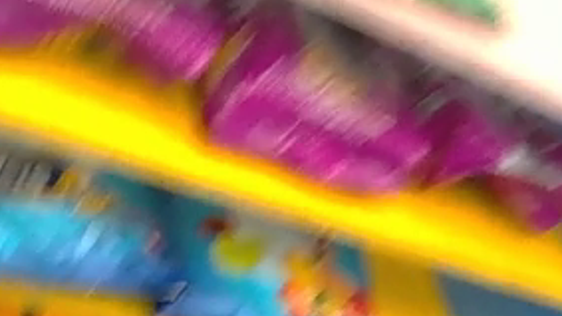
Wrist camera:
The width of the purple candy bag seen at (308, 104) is 7.8 centimeters.
